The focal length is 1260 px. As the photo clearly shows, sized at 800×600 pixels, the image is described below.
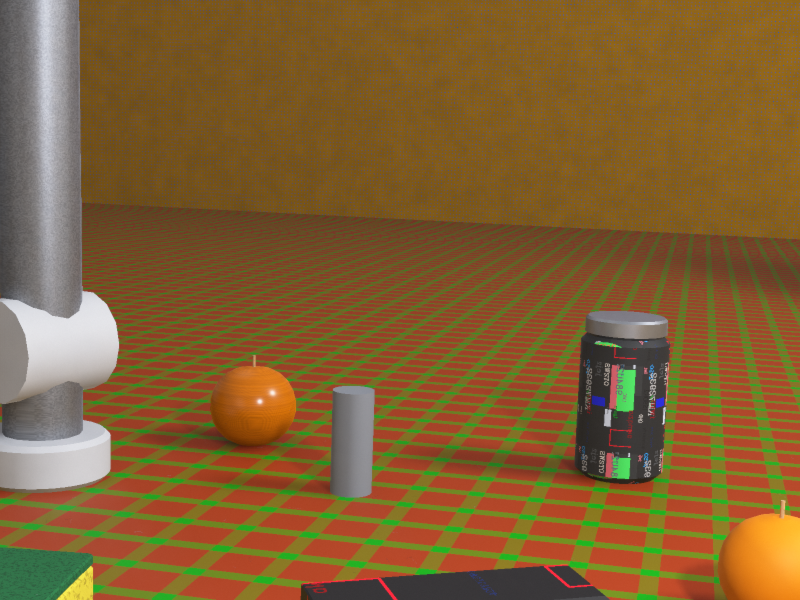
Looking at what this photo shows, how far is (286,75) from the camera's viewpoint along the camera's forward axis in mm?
4014

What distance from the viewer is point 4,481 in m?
0.926

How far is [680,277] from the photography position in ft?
8.392

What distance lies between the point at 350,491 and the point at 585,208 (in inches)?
117.78

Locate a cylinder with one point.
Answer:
(352, 441)

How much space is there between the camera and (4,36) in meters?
0.911

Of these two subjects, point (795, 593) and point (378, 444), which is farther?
point (378, 444)

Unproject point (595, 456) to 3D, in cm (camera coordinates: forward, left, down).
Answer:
(101.0, -15.7, 12.6)

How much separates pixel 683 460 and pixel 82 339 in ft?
1.697

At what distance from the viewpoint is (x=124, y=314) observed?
1.808 meters

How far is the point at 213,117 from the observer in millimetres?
4088

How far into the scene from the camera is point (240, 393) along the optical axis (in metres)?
1.058

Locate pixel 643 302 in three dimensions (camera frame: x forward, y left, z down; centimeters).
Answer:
(214.4, -41.5, 0.4)

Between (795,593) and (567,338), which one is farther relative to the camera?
(567,338)

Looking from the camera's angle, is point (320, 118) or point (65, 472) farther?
point (320, 118)

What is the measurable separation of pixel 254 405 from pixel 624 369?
0.307 m

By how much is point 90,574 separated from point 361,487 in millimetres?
284

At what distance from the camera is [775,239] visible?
3.674 metres
